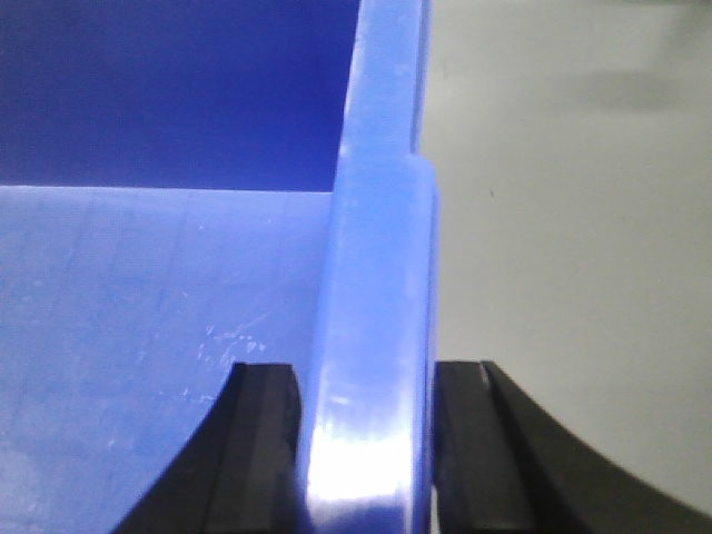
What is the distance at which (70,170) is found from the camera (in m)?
0.310

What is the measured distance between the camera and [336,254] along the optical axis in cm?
10.9

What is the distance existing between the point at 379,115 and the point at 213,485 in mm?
78

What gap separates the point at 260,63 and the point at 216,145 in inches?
2.23

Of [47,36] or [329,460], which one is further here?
[47,36]

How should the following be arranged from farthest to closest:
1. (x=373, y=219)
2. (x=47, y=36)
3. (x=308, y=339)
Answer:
(x=308, y=339)
(x=47, y=36)
(x=373, y=219)

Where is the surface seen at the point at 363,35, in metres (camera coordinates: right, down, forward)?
(0.002, -0.052, 0.134)

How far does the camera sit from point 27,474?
26.8cm

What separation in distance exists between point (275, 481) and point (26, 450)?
25.4cm

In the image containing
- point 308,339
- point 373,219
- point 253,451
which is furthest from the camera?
point 308,339

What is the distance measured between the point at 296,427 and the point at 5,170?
0.262 m

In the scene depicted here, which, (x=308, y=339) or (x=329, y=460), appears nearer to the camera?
(x=329, y=460)

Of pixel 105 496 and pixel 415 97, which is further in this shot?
pixel 105 496

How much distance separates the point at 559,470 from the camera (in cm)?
7.4

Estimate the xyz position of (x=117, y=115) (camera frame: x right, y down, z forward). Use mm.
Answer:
(-113, -64, 263)

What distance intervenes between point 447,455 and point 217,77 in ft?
0.632

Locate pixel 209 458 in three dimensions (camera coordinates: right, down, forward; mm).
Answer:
(-22, 31, 82)

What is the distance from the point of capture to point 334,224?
4.51 inches

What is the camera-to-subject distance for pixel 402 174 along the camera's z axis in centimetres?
11.6

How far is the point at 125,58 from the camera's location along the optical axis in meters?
0.238

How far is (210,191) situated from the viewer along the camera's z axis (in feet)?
1.052

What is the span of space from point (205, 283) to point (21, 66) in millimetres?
130

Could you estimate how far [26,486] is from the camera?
266 mm
